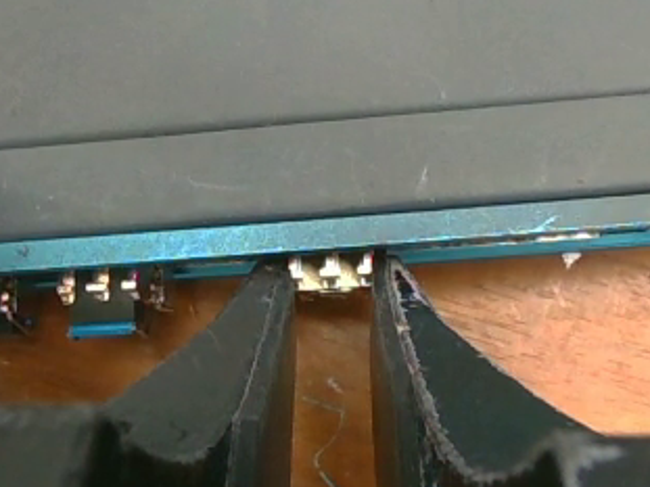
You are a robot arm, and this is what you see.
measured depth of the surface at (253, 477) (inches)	2.7
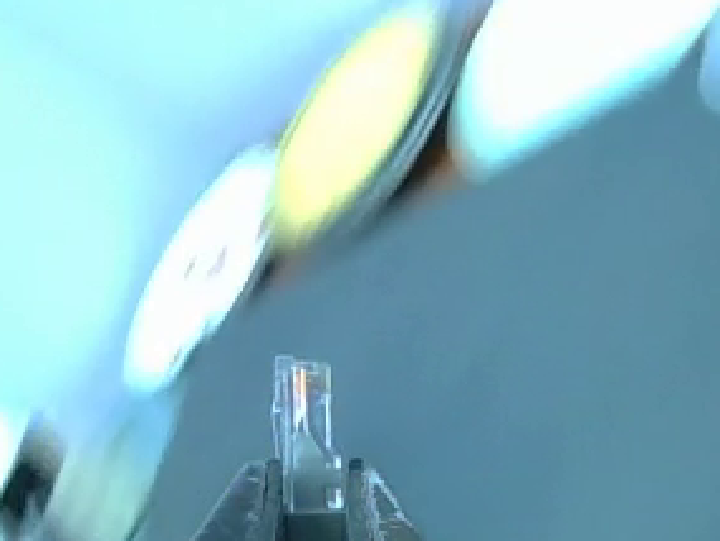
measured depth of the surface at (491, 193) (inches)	19.5
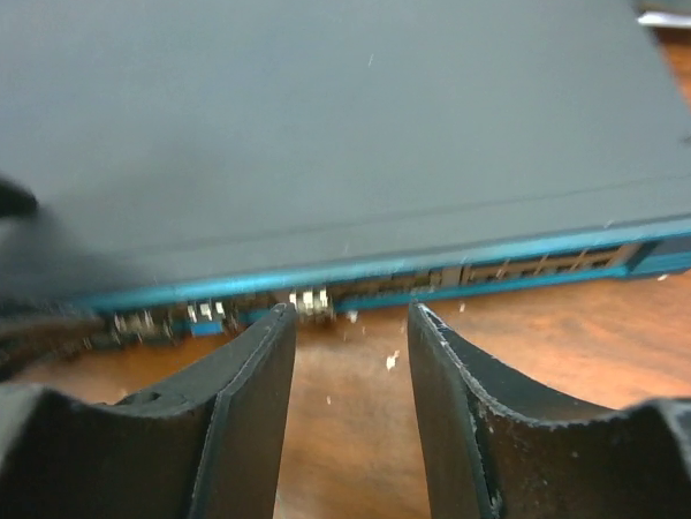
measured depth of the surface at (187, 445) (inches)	2.2
